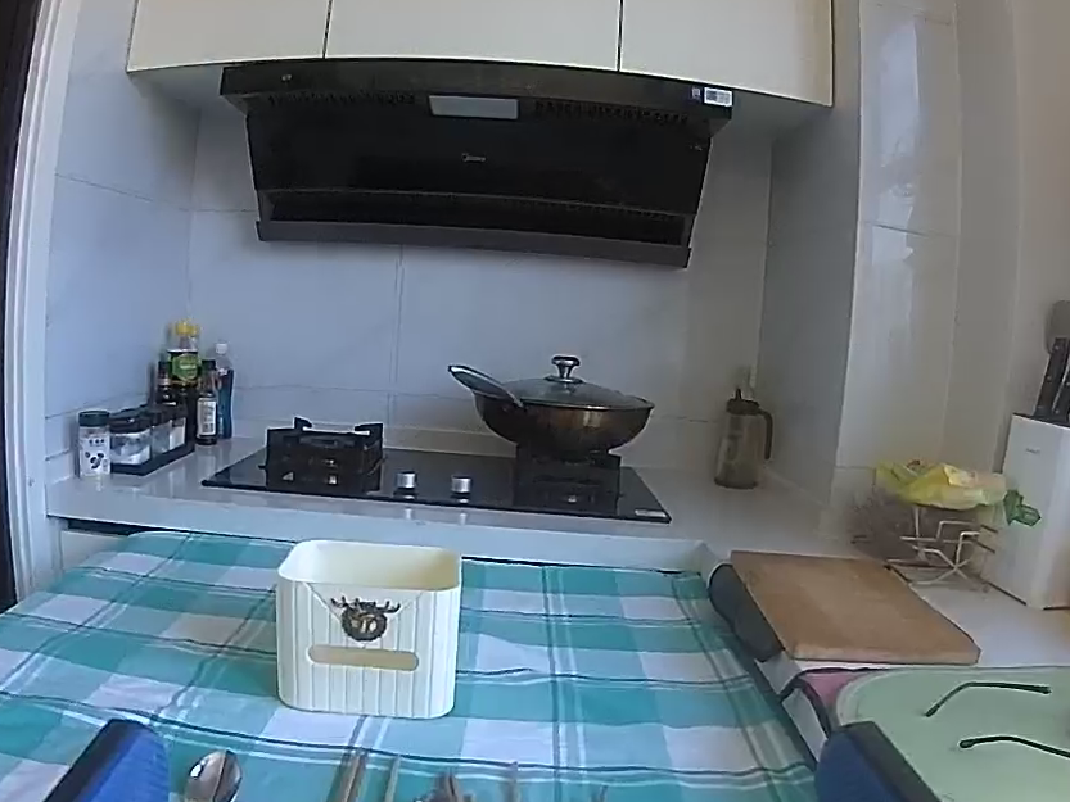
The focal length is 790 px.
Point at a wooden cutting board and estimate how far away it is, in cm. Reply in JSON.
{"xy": [826, 607], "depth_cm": 80.8}
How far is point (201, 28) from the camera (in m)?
1.174
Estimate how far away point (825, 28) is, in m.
1.139
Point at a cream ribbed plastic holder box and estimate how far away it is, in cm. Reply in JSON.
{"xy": [362, 619], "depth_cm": 66.7}
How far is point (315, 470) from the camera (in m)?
1.364
